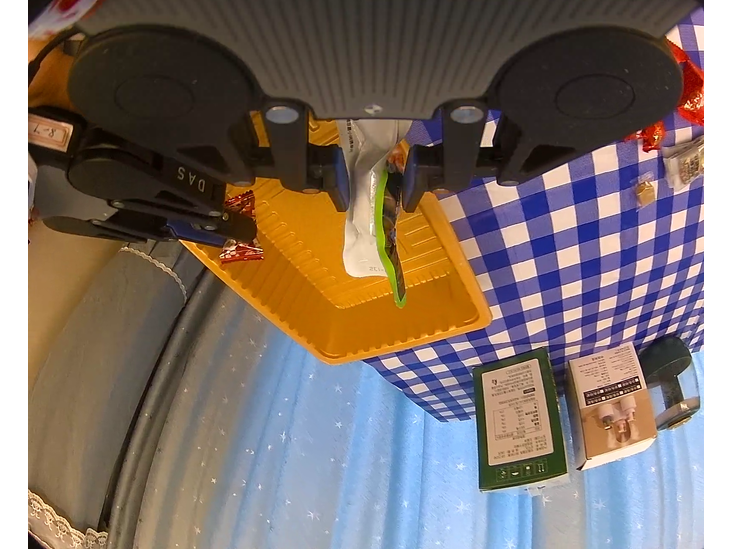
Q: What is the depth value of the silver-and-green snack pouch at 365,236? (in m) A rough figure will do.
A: 0.16 m
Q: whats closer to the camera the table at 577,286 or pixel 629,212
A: Pixel 629,212
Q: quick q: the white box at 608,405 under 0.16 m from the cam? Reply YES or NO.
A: NO
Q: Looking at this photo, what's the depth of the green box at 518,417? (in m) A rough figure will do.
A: 0.38 m
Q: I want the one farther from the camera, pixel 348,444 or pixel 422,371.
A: Pixel 348,444
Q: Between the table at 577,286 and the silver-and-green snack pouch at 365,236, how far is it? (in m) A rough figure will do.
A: 0.31 m
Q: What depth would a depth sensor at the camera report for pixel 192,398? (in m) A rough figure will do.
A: 0.89 m
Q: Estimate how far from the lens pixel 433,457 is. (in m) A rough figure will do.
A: 0.65 m
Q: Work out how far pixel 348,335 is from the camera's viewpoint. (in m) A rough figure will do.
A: 0.38 m
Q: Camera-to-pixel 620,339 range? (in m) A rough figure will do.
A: 0.40 m
